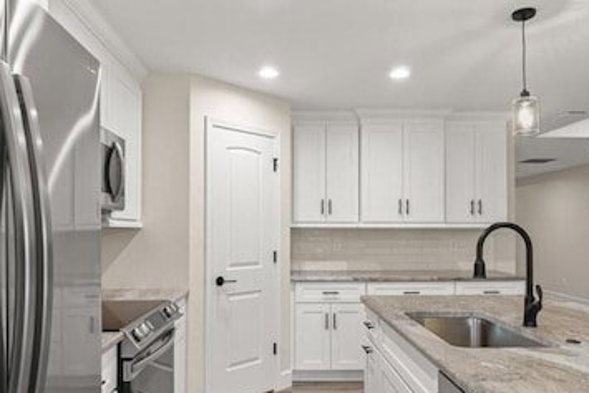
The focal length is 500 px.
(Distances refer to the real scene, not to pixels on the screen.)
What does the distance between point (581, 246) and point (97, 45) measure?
8.53 metres

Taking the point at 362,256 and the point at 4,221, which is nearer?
the point at 4,221

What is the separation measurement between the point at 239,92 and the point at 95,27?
1.45 m

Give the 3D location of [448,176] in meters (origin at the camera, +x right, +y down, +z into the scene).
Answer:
(1.55, -0.19, 5.03)

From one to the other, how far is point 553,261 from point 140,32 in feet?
29.7

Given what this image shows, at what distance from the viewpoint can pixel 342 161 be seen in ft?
16.4

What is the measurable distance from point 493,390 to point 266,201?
9.94ft

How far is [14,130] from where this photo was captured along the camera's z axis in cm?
70

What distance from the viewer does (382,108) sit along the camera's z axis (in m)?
4.90

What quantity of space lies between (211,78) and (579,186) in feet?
24.8

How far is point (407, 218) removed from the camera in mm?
4962

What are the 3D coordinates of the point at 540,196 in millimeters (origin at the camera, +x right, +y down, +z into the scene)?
(5052, 21, 10268)

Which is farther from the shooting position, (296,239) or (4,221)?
(296,239)

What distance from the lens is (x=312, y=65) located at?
3.61 m

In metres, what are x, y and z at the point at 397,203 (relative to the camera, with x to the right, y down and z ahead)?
(1.02, 0.08, 4.97)

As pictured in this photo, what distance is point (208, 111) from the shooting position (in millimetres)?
3838

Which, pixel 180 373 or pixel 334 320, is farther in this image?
pixel 334 320

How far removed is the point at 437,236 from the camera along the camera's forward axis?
5271 mm

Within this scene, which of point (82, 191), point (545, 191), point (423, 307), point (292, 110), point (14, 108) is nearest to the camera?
point (14, 108)

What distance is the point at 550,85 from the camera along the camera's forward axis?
4123 millimetres

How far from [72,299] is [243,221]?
2936 mm

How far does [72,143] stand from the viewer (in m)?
1.05

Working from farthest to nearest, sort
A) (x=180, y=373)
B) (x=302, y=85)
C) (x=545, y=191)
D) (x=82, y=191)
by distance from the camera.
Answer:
(x=545, y=191), (x=302, y=85), (x=180, y=373), (x=82, y=191)
